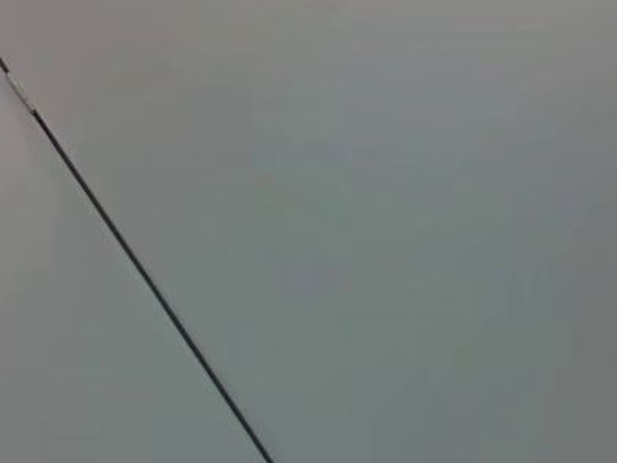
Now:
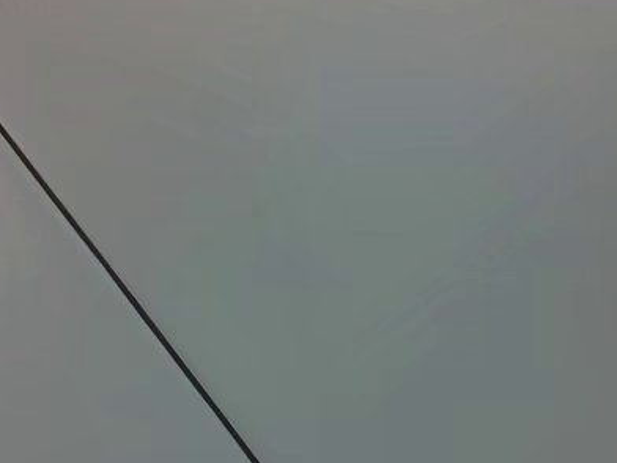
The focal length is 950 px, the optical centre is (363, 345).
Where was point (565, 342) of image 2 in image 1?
[577, 392]
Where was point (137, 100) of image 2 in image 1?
[191, 134]
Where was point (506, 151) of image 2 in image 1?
[532, 207]
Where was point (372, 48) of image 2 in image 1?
[412, 98]
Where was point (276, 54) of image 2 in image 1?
[322, 98]
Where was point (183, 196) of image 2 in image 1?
[229, 229]
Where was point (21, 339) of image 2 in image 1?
[73, 355]
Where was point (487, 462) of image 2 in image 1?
out of view
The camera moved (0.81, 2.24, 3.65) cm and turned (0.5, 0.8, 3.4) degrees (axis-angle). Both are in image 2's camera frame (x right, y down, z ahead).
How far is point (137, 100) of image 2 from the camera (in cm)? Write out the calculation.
Match in image 1: (191, 134)
Lens distortion: small
Without the rotation = (191, 134) rotated by (-0.5, -0.8, -3.4) degrees = (166, 153)
Parallax in y = 153 − 100 = 53 px
Pixels from centre = 153 − 345 = -192 px
Depth = (focal length × move down − pixels from centre × move ahead) ÷ parallax = (950 × 2.24 − (-192) × 3.65) ÷ 53 = (2128 − (-700.8)) ÷ 53 = 2828.8 ÷ 53 = 53.4 cm
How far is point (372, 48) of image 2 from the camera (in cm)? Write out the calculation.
Match in image 1: (412, 98)
Lens distortion: small
Without the rotation = (412, 98) rotated by (-0.5, -0.8, -3.4) degrees = (384, 105)
Parallax in y = 105 − 48 = 57 px
Pixels from centre = 105 − 345 = -240 px
Depth = (focal length × move down − pixels from centre × move ahead) ÷ parallax = (950 × 2.24 − (-240) × 3.65) ÷ 57 = (2128 − (-876)) ÷ 57 = 3004 ÷ 57 = 52.7 cm
